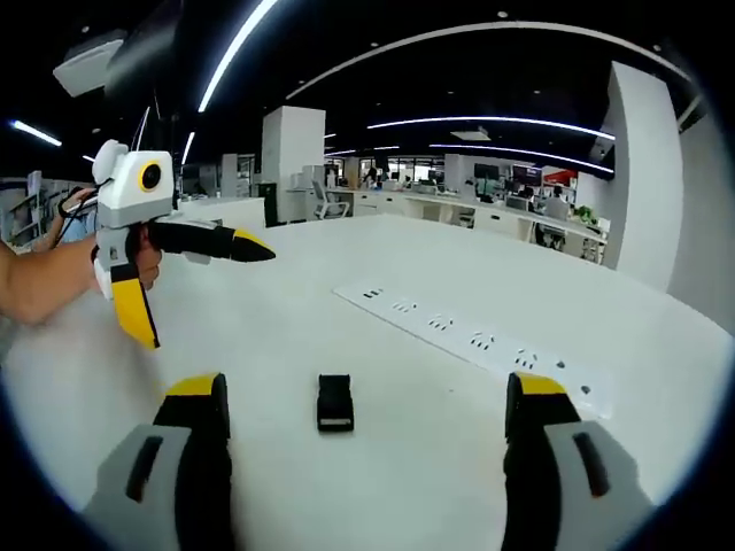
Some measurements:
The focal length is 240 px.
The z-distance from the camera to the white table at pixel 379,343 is 7 inches.
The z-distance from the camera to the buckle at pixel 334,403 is 5 inches.
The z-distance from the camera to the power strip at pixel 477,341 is 7 inches.
